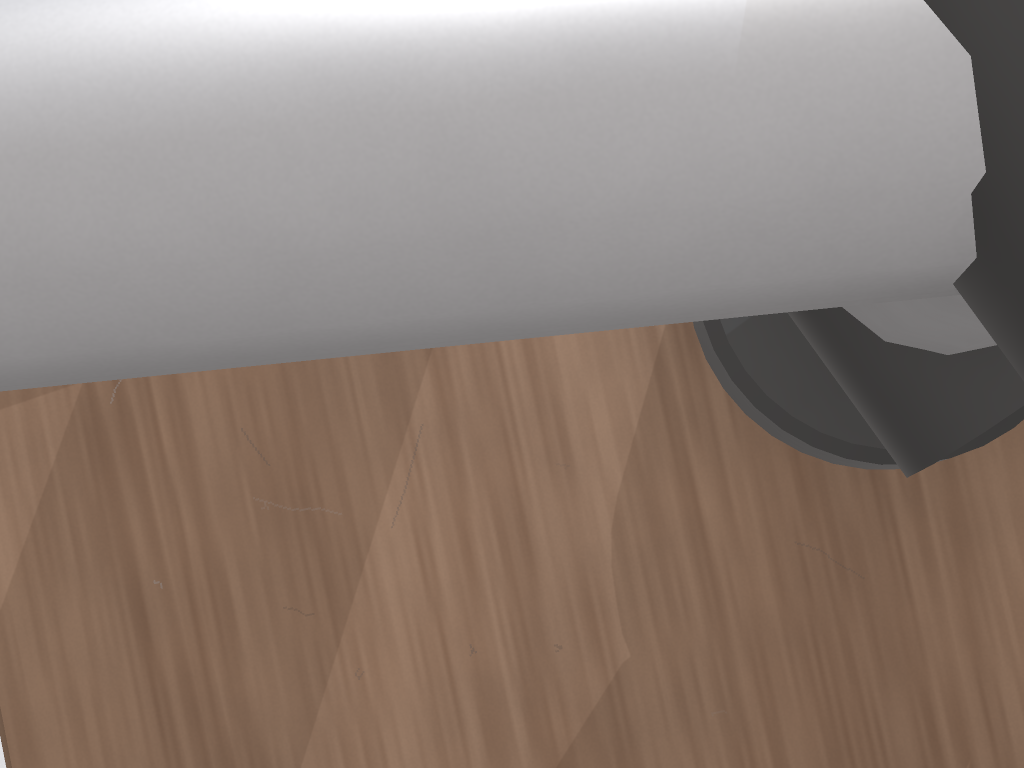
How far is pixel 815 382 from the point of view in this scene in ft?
2.189

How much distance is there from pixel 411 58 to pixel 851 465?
0.412m

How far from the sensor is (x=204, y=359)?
12.80 inches

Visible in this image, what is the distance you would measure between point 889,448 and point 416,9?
1.073 feet

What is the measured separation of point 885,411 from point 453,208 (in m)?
0.308

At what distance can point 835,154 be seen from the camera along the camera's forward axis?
0.966 feet

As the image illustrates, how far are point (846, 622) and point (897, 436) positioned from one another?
11.6cm

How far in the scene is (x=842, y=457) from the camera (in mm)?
670

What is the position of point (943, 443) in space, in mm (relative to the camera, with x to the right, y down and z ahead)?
(100, 14, 582)

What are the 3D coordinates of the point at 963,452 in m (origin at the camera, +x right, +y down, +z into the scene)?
(0.120, 0.018, 0.670)

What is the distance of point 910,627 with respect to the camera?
69.7 cm

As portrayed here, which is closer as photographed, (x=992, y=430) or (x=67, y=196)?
(x=67, y=196)

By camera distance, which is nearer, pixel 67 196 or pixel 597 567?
pixel 67 196

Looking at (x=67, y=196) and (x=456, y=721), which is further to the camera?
(x=456, y=721)

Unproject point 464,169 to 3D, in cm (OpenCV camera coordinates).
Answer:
(-0.6, -2.6, 29.9)

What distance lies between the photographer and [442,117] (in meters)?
0.296

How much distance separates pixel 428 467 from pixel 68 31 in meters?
0.404

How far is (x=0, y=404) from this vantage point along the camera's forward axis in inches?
27.62

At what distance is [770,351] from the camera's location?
0.668 m

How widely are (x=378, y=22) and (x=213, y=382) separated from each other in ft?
1.352

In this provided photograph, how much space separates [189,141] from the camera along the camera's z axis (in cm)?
30.0
